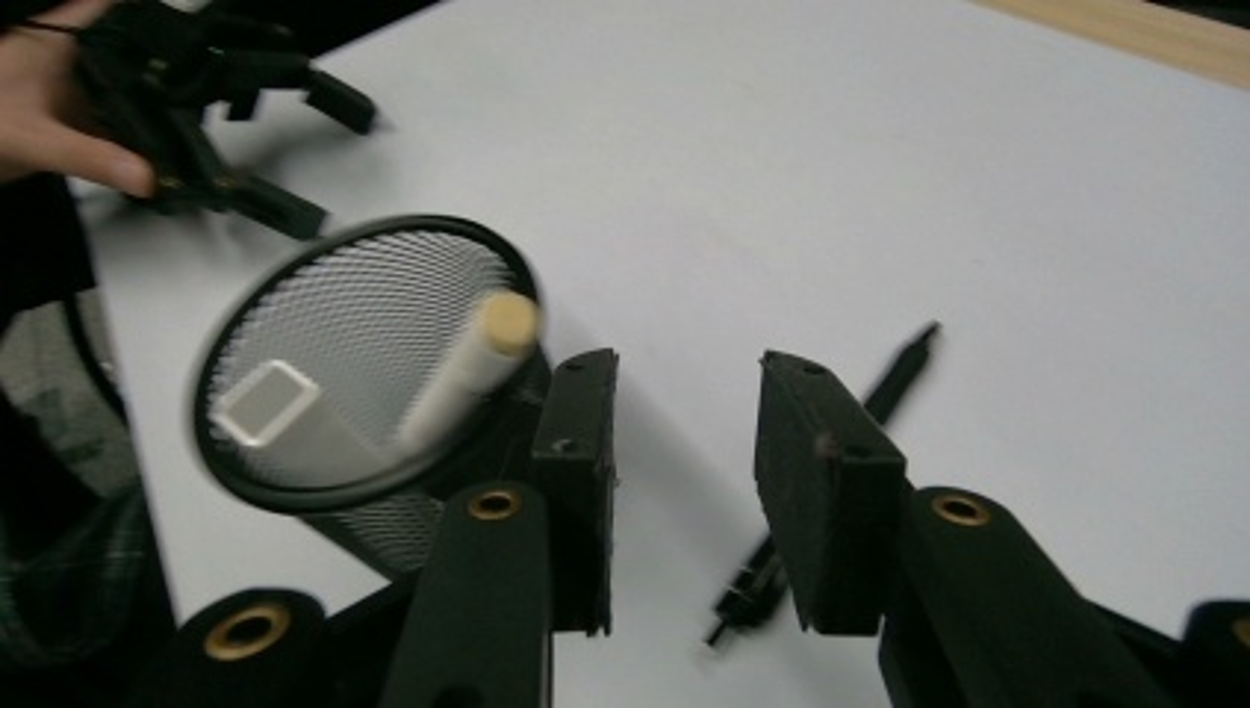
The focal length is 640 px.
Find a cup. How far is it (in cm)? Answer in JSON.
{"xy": [355, 367], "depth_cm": 20.4}
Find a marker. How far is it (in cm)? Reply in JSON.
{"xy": [461, 367], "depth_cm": 14.9}
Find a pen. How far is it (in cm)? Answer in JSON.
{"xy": [900, 379], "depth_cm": 22.9}
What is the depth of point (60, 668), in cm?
30.1
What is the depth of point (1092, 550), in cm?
19.5
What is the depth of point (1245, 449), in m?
0.207
